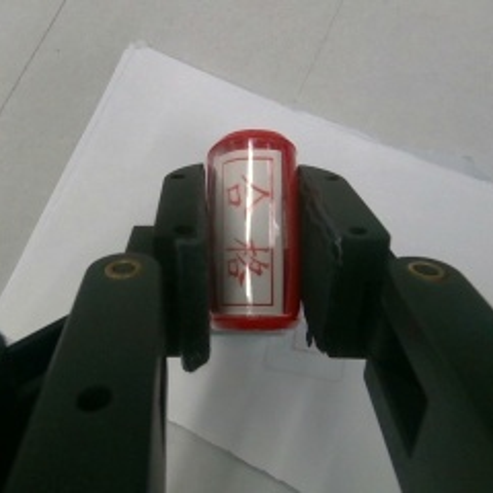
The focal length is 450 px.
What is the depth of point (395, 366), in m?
0.08
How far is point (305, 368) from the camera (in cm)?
13.2
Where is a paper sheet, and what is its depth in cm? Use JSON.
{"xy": [276, 403], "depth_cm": 13.1}
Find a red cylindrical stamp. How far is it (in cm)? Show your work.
Position in the image: (251, 159)
Endpoints: (250, 130), (257, 329)
Size in the image = sqrt((257 - 250)**2 + (329 - 130)**2) = 199 px
Physical size ~ 4.6 cm
Distance from the camera = focal length * physical size / size in the image = 450 * 4.6 / 199 = 10.4 cm
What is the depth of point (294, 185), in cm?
10.7
